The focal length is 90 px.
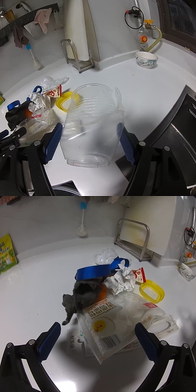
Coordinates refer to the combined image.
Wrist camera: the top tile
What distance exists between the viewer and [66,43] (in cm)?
44.3

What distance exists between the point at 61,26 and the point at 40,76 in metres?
0.341

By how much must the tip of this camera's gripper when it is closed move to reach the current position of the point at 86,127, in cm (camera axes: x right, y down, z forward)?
(-0.1, -1.3, -3.3)

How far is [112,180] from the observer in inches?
4.75

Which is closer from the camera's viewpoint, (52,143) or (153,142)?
(52,143)

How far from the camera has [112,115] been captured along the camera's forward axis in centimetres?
10.5

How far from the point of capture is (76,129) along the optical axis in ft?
0.308

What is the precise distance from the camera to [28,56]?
0.396 m

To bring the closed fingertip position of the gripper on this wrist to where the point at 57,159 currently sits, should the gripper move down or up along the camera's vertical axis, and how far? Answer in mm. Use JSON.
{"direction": "down", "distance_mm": 95}

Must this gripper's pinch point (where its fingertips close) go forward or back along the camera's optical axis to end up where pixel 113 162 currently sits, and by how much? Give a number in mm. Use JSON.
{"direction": "forward", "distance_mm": 22}

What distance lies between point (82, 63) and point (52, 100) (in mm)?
224

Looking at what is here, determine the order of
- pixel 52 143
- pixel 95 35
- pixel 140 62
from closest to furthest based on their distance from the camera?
1. pixel 52 143
2. pixel 95 35
3. pixel 140 62

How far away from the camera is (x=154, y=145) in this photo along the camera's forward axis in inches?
6.20

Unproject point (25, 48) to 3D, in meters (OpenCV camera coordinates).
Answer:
(-0.409, -0.300, 0.359)

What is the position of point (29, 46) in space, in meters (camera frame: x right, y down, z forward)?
(-0.376, -0.300, 0.358)

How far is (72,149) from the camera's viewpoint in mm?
86

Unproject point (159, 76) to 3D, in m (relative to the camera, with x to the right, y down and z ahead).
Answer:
(0.270, -0.094, 0.332)

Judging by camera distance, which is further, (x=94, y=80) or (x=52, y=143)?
(x=94, y=80)

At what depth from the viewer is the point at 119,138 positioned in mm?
98

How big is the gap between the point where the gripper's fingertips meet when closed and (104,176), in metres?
0.108

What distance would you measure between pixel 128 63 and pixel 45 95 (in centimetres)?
40.8

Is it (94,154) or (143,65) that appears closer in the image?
(94,154)

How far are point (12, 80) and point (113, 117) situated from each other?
65.8cm

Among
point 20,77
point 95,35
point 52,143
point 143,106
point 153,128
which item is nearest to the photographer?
point 52,143

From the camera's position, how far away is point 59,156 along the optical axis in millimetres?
166

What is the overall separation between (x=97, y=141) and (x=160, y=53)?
549mm

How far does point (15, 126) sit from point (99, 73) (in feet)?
1.250
